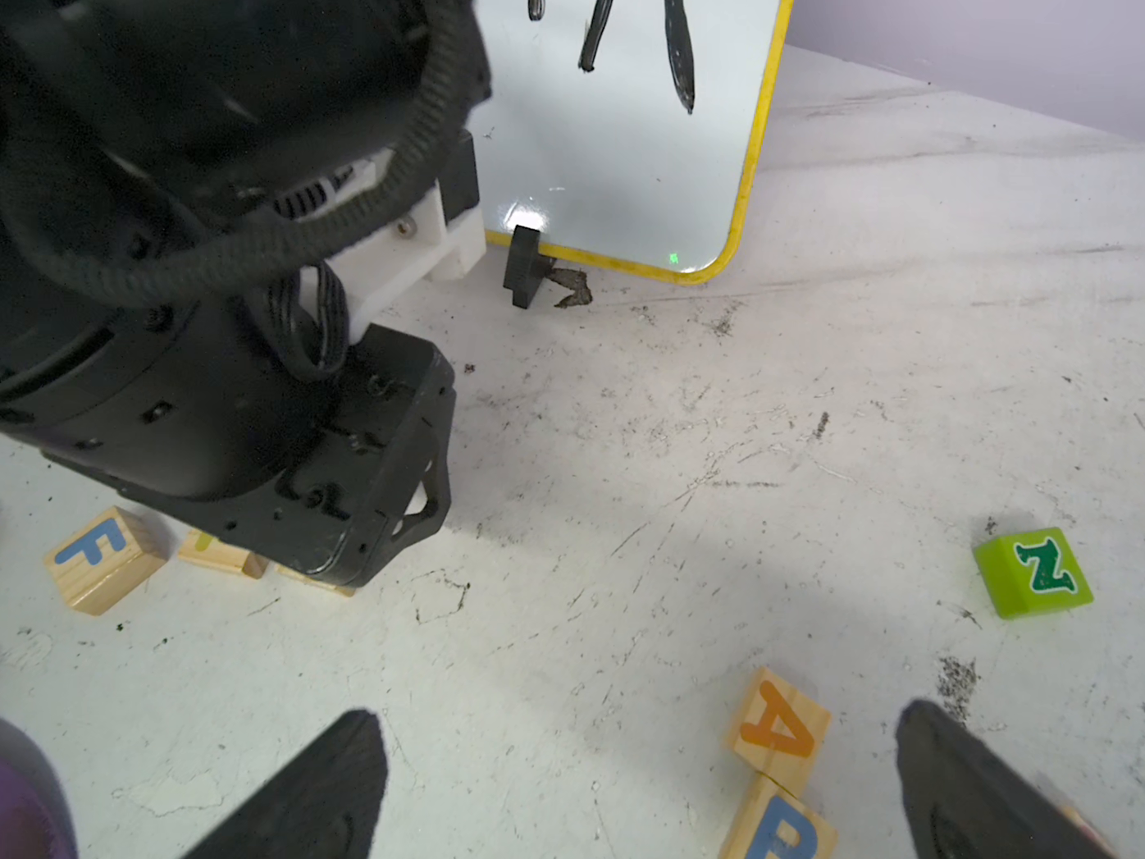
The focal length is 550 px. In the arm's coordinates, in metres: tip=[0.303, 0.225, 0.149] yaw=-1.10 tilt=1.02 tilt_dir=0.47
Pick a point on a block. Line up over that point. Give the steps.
Block: pixel (780, 728)
Spot straight below the gripper: (635, 765)
Offset right in the picture ≈ 0.054 m
Offset up in the picture ≈ 0.011 m
Picture right, in the arm's axes = (cos(yaw), sin(yaw)) = (cos(-1.10), sin(-1.10)) = (0.454, -0.891)
Picture up, in the arm's axes = (-sin(yaw), cos(yaw)) = (0.891, 0.454)
Move = offset right * picture right + offset up * picture up = 0.054 * (0.454, -0.891) + 0.011 * (0.891, 0.454) = (0.034, -0.043) m
New position = tip + move = (0.303, 0.225) + (0.034, -0.043) = (0.337, 0.182) m
Distance to move = sqrt(0.034^2 + (-0.043)^2) = 0.055 m
Lined up before the move (within 0.02 m)? 0.055 >= 0.02, so no
